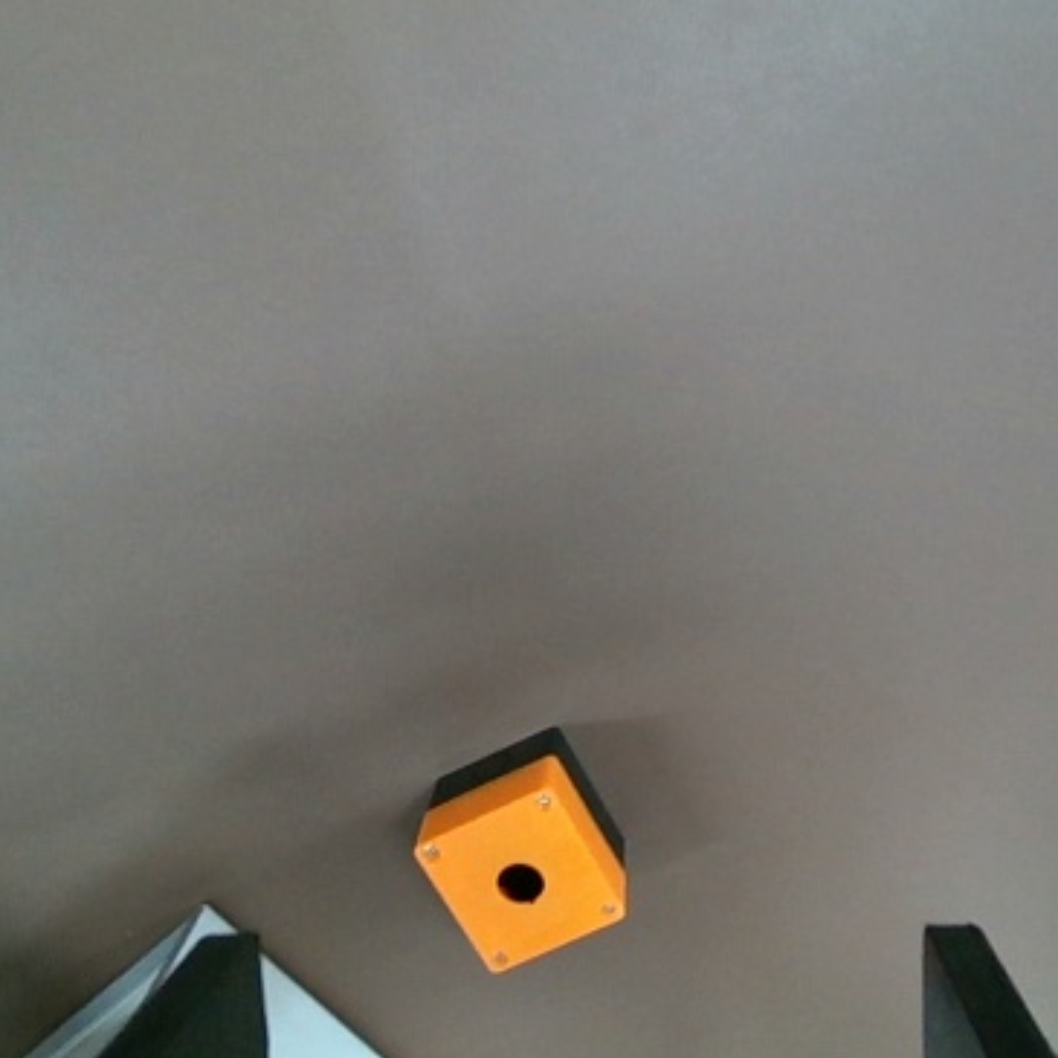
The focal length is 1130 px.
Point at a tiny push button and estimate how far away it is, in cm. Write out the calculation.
Location: (517, 844)
Endpoints: (480, 763), (564, 944)
Apparent size = √((564 - 480)² + (944 - 763)²) = 200 px
Physical size ≈ 9.5 cm
Distance from the camera = focal length · physical size / apparent size = 1130 · 9.5 / 200 = 53.7 cm
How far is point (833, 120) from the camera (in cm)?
48.1
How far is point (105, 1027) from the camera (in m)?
0.545
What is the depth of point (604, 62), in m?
0.472
